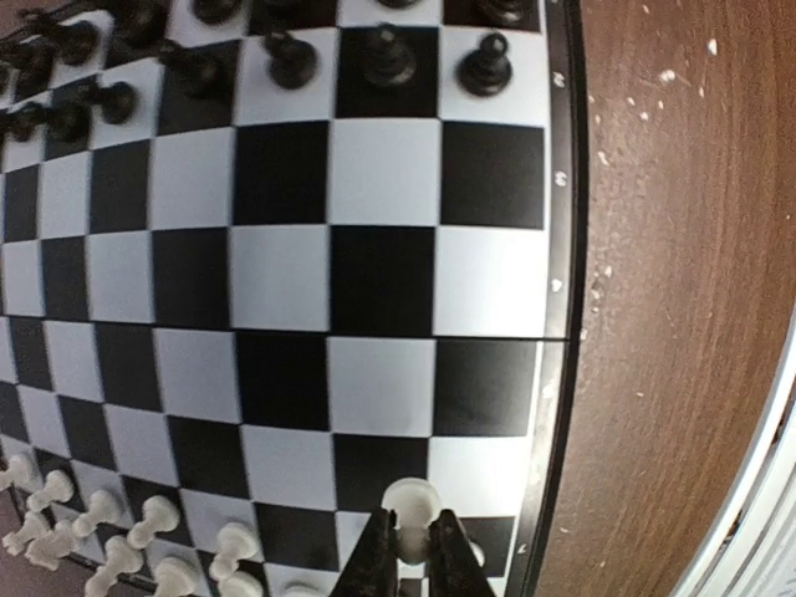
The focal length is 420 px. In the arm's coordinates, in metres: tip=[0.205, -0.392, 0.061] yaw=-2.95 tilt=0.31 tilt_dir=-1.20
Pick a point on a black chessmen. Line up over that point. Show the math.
Black chessmen: at (485, 69)
Going straight down, the gripper lands at: (413, 527)
Gap right in the picture ≈ 0.019 m
Gap up in the picture ≈ 0.117 m
Picture right, in the arm's axes = (cos(yaw), sin(yaw)) = (cos(-2.95), sin(-2.95)) = (-0.982, -0.190)
Picture up, in the arm's axes = (-sin(yaw), cos(yaw)) = (0.190, -0.982)
Move = gap right × picture right + gap up × picture up = 0.019 × (-0.982, -0.190) + 0.117 × (0.190, -0.982) = (0.004, -0.119) m
New position = tip + move = (0.205, -0.392) + (0.004, -0.119) = (0.209, -0.511) m
Distance to move = √(0.004² + (-0.119)²) = 0.119 m
Lined up to begin with (within 0.02 m)? 0.119 ≥ 0.02, so no
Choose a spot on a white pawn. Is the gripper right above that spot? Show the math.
White pawn: at (239, 544)
Going straight down, the gripper lands at: (413, 527)
Gap right in the picture ≈ -0.069 m
Gap up in the picture ≈ -0.042 m
Picture right, in the arm's axes = (cos(yaw), sin(yaw)) = (cos(-2.95), sin(-2.95)) = (-0.982, -0.190)
Picture up, in the arm's axes = (-sin(yaw), cos(yaw)) = (0.190, -0.982)
Move = gap right × picture right + gap up × picture up = -0.069 × (-0.982, -0.190) + (-0.042) × (0.190, -0.982) = (0.060, 0.054) m
New position = tip + move = (0.205, -0.392) + (0.060, 0.054) = (0.265, -0.338) m
Distance to move = √(0.060² + 0.054²) = 0.081 m
Lined up (within 0.02 m)? 0.081 ≥ 0.02, so no
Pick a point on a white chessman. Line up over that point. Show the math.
White chessman: at (122, 560)
Going straight down, the gripper lands at: (413, 527)
Gap right in the picture ≈ -0.131 m
Gap up in the picture ≈ -0.062 m
Picture right, in the arm's axes = (cos(yaw), sin(yaw)) = (cos(-2.95), sin(-2.95)) = (-0.982, -0.190)
Picture up, in the arm's axes = (-sin(yaw), cos(yaw)) = (0.190, -0.982)
Move = gap right × picture right + gap up × picture up = -0.131 × (-0.982, -0.190) + (-0.062) × (0.190, -0.982) = (0.117, 0.086) m
New position = tip + move = (0.205, -0.392) + (0.117, 0.086) = (0.322, -0.306) m
Distance to move = √(0.117² + 0.086²) = 0.145 m
Lined up to begin with (within 0.02 m)? 0.145 ≥ 0.02, so no
